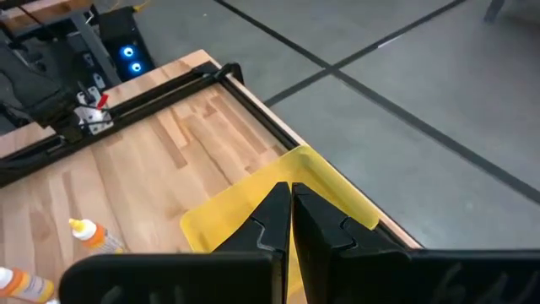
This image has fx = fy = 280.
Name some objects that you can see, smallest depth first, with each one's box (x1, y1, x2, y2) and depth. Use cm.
1. orange and white bottle: [69, 219, 125, 253]; 40.5 cm
2. yellow plastic tray: [180, 146, 379, 296]; 47.6 cm
3. black metal frame: [0, 62, 407, 247]; 57.9 cm
4. black box with blue lights: [99, 7, 155, 81]; 173.5 cm

